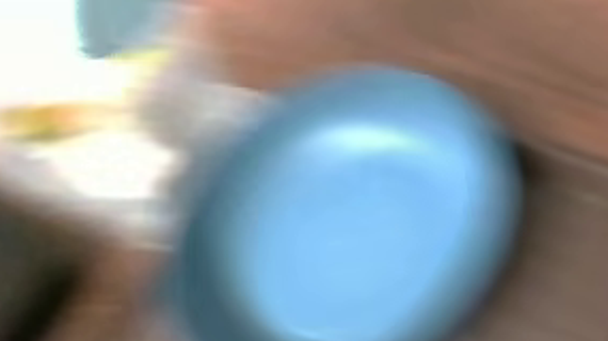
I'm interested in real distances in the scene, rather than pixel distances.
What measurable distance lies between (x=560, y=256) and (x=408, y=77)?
5.41 inches

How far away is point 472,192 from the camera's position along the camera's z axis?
385 mm

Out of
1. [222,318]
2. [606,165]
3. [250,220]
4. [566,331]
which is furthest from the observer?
[250,220]

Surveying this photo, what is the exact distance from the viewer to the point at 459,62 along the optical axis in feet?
1.564

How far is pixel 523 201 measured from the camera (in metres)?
0.382

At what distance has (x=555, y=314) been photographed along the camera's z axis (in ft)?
1.094

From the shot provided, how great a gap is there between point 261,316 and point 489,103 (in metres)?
0.197

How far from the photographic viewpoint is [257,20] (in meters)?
0.624

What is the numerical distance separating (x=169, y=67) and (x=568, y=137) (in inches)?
12.05

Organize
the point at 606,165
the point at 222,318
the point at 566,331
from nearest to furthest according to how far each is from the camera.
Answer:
1. the point at 566,331
2. the point at 606,165
3. the point at 222,318

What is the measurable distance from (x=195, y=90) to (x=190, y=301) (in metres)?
0.221

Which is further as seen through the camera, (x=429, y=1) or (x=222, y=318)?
(x=429, y=1)

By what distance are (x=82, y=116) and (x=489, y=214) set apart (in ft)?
1.001

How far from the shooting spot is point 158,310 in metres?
0.463

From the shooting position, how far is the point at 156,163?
50.5 cm

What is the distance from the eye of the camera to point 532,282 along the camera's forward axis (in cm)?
35.0

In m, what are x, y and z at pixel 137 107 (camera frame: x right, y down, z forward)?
(-0.116, -0.044, 0.514)

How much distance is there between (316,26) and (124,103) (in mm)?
167

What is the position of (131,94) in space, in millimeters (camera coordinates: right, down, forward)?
(-123, -54, 523)

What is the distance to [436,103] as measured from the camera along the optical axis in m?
0.404

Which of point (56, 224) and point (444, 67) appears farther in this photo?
point (56, 224)

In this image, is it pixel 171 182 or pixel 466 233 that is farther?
pixel 171 182

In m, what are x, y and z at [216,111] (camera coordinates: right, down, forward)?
(-0.067, -0.046, 0.565)
